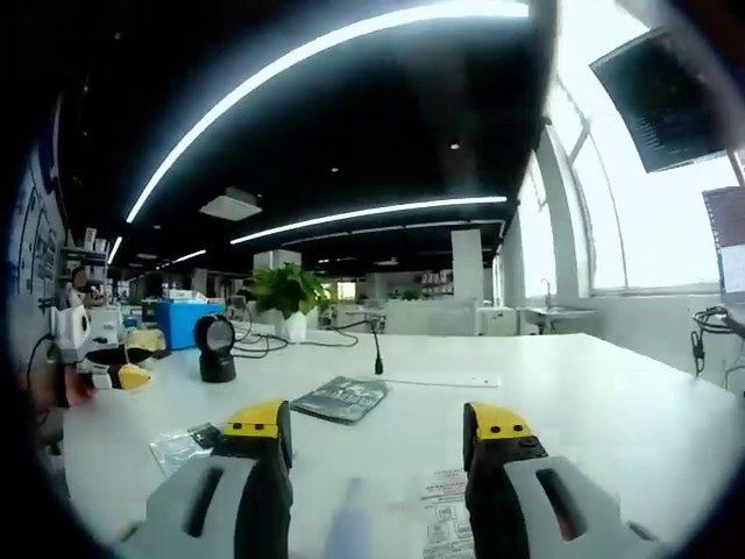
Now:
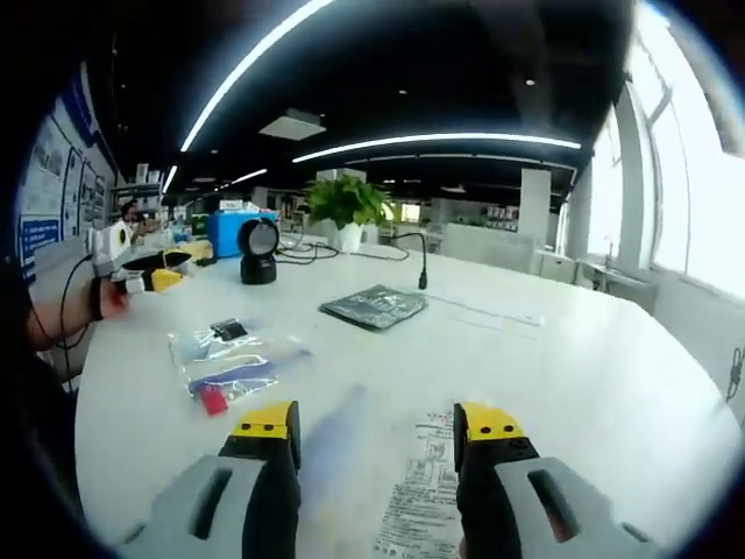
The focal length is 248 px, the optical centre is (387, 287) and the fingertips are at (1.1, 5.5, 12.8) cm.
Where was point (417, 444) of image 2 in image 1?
[427, 513]
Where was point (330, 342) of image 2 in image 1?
[310, 442]
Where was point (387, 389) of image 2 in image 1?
[381, 475]
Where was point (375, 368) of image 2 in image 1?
[363, 459]
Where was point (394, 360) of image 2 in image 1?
[376, 448]
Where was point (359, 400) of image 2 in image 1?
[359, 490]
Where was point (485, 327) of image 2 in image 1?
[448, 399]
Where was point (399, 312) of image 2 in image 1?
[366, 402]
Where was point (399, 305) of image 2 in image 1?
[364, 394]
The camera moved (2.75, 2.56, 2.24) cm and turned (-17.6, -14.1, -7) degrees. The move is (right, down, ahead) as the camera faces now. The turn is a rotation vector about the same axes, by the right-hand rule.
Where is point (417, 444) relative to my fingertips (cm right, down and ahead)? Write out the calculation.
Match in image 1: (427, 513)
Lens distortion: too large to triangulate
Estimated depth ≈ 14.5 cm
Right of the camera ≈ 2.1 cm
Down from the camera ≈ 10.8 cm
From the fingertips = (right, down, depth) − fingertips = (2.1, 10.8, 14.5) − (1.1, 5.5, 12.8) = (1.0, 5.3, 1.7) cm
Between the fingers? no
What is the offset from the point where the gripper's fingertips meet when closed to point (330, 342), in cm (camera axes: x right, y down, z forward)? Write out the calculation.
Match in image 1: (310, 442)
Lens distortion: too large to triangulate
Estimated depth ≈ 27.7 cm
Right of the camera ≈ -6.6 cm
Down from the camera ≈ 6.4 cm
From the fingertips = (right, down, depth) − fingertips = (-6.6, 6.4, 27.7) − (1.1, 5.5, 12.8) = (-7.7, 0.9, 14.9) cm
Between the fingers? no
